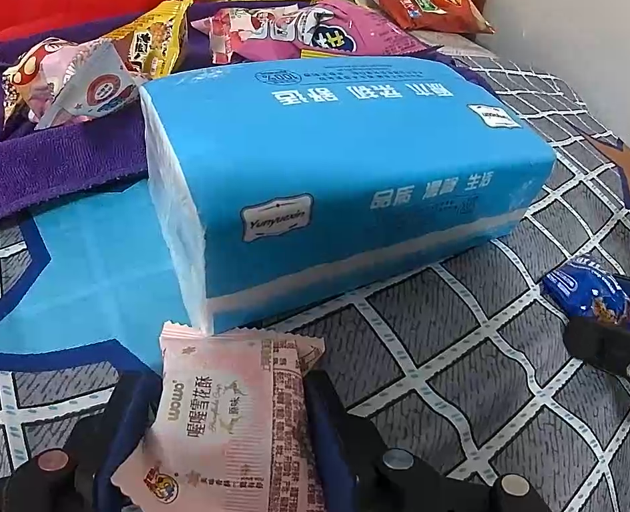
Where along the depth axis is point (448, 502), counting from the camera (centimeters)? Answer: About 6.8 centimetres.
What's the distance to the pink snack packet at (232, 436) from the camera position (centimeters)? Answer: About 9.3 centimetres.
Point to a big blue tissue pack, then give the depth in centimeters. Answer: (339, 175), 10.9 centimetres
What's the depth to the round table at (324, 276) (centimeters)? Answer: Not in frame.
